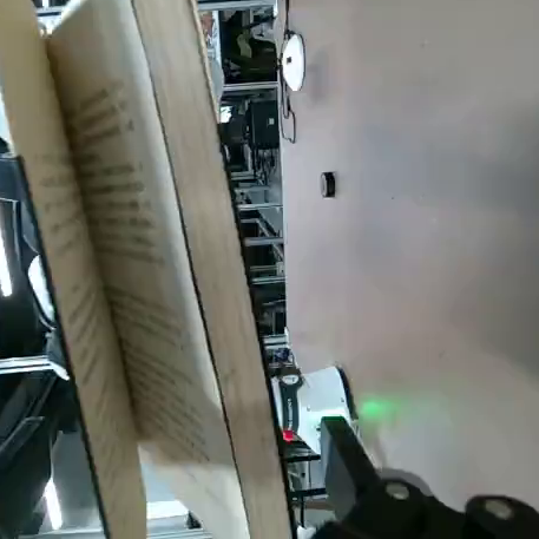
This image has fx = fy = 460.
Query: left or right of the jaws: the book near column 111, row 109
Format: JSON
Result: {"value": "left"}
